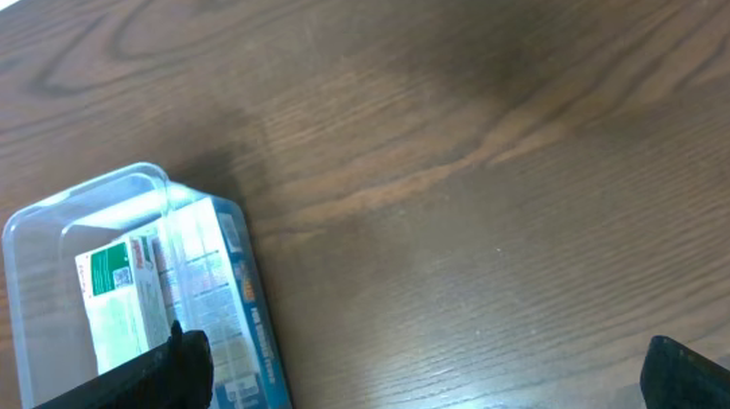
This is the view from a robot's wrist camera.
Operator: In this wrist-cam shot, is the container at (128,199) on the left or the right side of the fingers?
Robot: left
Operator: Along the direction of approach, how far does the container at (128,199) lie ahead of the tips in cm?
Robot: about 21.4cm
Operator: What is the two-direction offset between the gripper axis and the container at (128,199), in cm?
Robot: 21.6cm to the left and 5.2cm down
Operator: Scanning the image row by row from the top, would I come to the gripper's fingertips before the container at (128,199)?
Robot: no
